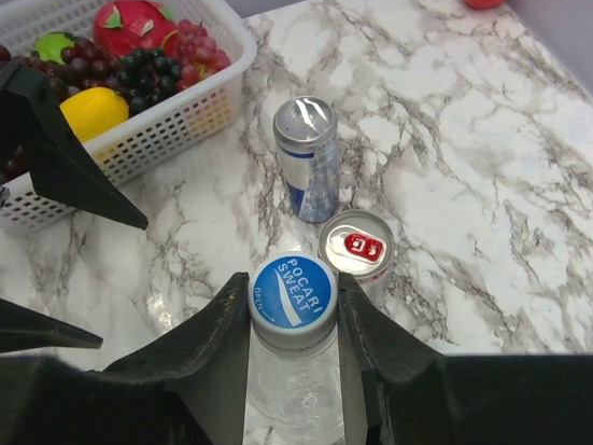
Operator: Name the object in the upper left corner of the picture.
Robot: It is a white plastic basket filled with fruit.
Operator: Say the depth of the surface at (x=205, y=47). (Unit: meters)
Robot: around 0.439 meters
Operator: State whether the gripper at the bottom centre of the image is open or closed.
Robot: Closed around a bottle
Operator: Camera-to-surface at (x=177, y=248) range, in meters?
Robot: around 0.446 meters
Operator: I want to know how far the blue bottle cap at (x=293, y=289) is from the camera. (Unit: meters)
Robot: around 0.129 meters
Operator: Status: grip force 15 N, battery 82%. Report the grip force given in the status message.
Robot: The grip force is 15 N.
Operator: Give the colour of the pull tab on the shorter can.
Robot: Red
